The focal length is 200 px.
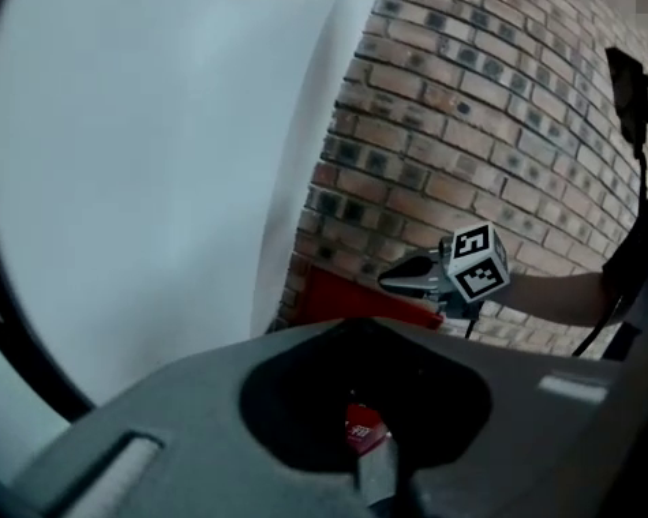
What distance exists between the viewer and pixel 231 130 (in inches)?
10.81

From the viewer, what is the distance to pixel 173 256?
15.15 inches

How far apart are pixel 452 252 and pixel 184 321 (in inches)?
22.93

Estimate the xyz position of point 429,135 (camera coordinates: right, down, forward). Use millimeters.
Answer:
(214, -253, 340)

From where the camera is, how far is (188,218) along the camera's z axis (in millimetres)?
359

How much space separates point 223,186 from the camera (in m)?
0.319

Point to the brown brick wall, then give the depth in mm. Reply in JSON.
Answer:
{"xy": [509, 82], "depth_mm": 229}

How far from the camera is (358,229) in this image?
469 mm

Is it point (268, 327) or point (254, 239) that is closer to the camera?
point (254, 239)

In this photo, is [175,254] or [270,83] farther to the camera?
[175,254]

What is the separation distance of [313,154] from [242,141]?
0.152 meters

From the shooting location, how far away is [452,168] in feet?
1.164

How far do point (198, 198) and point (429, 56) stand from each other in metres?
0.541

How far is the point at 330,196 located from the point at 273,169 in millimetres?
185

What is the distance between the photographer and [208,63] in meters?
0.220

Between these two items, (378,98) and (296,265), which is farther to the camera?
(296,265)

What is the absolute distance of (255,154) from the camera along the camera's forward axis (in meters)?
0.286

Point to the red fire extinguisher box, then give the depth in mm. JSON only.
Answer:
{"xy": [355, 301], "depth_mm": 555}

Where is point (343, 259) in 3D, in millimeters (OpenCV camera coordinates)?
(47, 2, 513)
